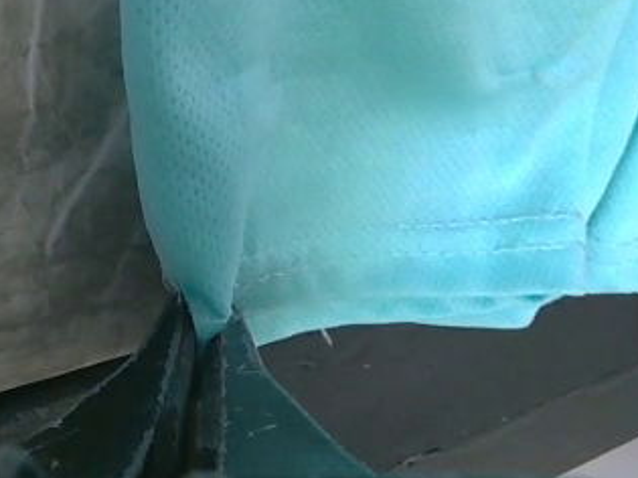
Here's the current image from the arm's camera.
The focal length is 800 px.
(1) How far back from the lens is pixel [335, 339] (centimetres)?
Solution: 18.2 cm.
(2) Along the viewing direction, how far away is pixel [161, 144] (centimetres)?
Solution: 11.9 cm.
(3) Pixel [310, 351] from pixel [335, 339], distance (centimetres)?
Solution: 0.6 cm.
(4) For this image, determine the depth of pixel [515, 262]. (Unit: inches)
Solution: 7.0 in.
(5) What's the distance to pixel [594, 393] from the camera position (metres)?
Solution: 0.272 m.
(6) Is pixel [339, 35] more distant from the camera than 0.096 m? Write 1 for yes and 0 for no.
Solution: 1
